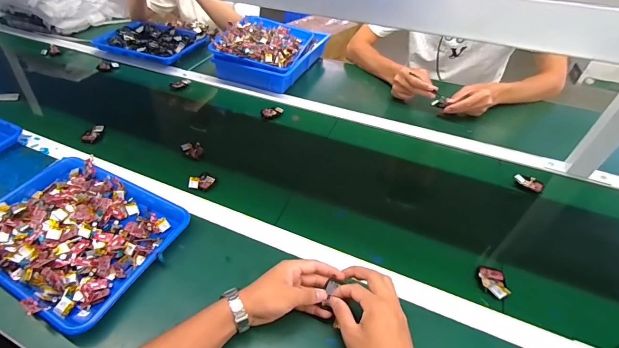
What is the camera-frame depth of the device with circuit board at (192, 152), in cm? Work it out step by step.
Opposite edges: (181, 150), (204, 150)
Real span across the line of sight: about 5.1 cm
Span in the image = 204 - 181 = 23 px
Focal length: about 340 px
Distance = focal length * real span / span in the image = 340 * 5.1 / 23 = 75.4 cm
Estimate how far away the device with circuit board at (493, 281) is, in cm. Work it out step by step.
Opposite edges: (487, 266), (500, 300)
Real span across the line of sight: about 5.5 cm
Span in the image = sqrt((500 - 487)^2 + (300 - 266)^2) = 36 px
Distance = focal length * real span / span in the image = 340 * 5.5 / 36 = 51.9 cm
